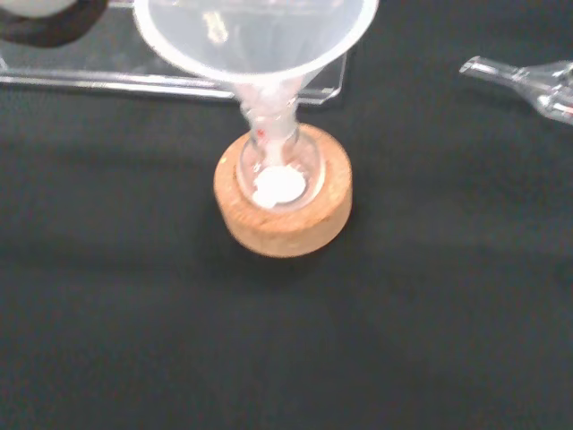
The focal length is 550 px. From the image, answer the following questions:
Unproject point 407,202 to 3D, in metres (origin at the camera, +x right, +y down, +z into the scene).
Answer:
(0.071, -0.008, 0.329)

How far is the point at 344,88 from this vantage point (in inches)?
15.02

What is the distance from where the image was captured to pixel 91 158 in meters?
0.365

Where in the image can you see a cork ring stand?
[282,206]

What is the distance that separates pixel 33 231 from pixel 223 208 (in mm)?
124

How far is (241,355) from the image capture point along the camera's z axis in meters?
0.287

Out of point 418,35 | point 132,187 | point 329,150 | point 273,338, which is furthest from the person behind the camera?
point 418,35

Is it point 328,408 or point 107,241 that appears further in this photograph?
point 107,241

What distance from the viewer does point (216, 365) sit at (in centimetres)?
28.6

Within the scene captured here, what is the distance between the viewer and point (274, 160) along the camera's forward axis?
0.946 ft

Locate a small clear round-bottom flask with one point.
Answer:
[273, 170]

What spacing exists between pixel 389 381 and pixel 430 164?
138mm

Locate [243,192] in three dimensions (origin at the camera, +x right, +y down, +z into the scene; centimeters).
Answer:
(-2.6, -1.3, 30.5)

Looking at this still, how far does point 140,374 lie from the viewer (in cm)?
28.6

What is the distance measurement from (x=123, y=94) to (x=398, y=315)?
0.813ft

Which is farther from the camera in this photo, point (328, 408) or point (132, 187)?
point (132, 187)

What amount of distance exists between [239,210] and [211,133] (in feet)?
0.294

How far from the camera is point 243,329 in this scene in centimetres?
29.5

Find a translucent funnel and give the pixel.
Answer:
(255, 40)

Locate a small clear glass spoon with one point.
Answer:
[528,80]

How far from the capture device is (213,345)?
0.956 ft
